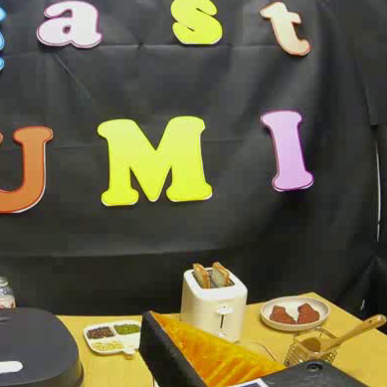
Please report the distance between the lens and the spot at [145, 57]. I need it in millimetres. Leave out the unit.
920
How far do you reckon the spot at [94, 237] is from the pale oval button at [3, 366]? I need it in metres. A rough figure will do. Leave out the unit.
0.63
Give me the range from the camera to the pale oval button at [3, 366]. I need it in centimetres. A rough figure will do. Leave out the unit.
25
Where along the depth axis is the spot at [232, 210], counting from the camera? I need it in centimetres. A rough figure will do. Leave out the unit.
96
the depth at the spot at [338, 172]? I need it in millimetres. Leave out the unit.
1002
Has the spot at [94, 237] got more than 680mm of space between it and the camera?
Yes
